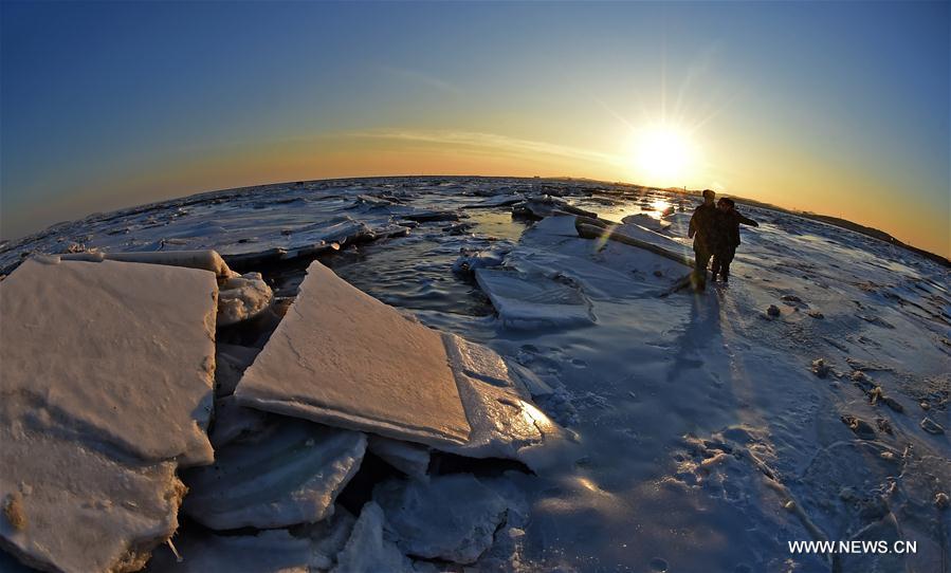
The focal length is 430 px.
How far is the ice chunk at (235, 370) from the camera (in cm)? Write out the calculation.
Edge pixels: (223, 343), (223, 396)
Physical size ≈ 32.4 cm
Size in the image = 396 - 343 = 53 px
Depth = focal length · physical size / size in the image = 430 · 32.4 / 53 = 262.9 cm
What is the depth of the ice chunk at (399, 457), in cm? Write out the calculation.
Edge pixels: (367, 446), (429, 463)
Physical size ≈ 34.5 cm
Size in the image = √((429 - 367)² + (463 - 446)²) = 64 px
Depth = focal length · physical size / size in the image = 430 · 34.5 / 64 = 231.8 cm
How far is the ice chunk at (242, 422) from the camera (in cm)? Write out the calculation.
Edge pixels: (213, 420), (267, 420)
Physical size ≈ 27.6 cm
Size in the image = 267 - 213 = 54 px
Depth = focal length · physical size / size in the image = 430 · 27.6 / 54 = 219.8 cm
